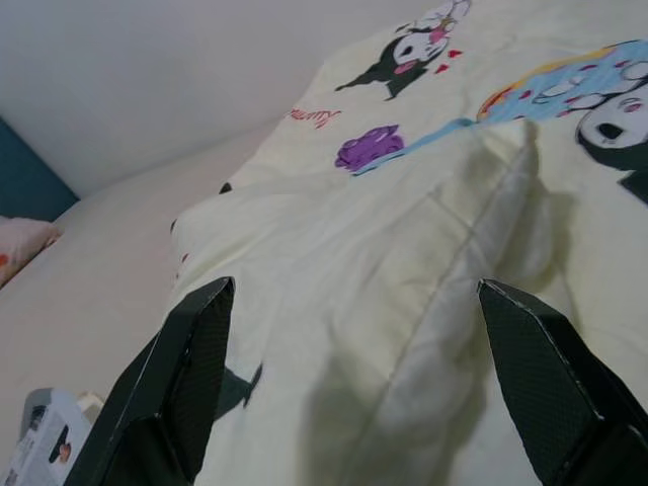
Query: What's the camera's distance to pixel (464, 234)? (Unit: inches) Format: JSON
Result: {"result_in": 7.1}
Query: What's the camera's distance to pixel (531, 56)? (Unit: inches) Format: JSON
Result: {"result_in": 19.2}
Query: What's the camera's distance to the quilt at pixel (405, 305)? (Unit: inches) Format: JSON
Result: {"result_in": 6.1}
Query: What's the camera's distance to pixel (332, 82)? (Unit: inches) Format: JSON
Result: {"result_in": 31.6}
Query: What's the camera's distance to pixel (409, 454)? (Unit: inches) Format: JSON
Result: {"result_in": 5.2}
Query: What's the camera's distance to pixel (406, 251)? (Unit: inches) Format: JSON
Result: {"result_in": 6.8}
